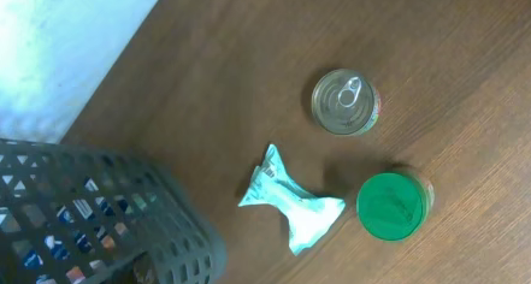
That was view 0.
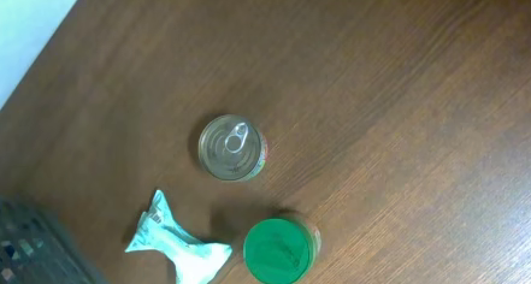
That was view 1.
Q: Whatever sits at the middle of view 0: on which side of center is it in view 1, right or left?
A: left
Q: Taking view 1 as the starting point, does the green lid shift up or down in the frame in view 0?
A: up
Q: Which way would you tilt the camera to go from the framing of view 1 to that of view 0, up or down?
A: down
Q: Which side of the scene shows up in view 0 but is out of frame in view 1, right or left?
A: left
